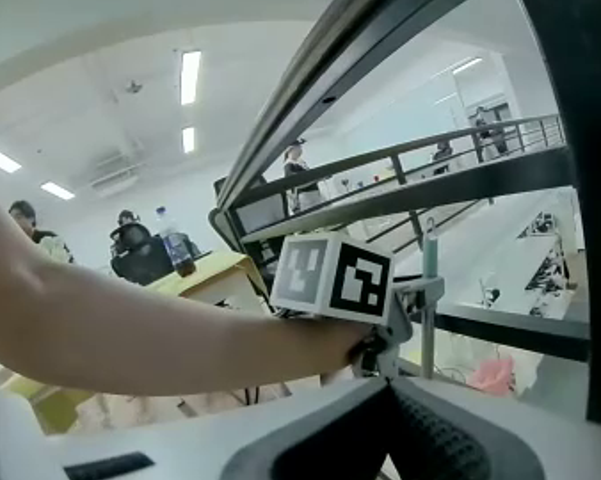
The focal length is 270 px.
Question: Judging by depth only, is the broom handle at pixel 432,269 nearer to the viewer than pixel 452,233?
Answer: yes

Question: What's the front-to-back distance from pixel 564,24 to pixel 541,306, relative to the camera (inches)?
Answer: roughly 107.7 inches

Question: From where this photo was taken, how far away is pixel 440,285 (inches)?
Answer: roughly 11.2 inches

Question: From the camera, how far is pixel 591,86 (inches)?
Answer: roughly 3.5 inches

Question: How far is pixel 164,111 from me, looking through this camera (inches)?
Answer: roughly 195.0 inches

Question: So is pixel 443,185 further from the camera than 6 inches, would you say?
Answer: yes

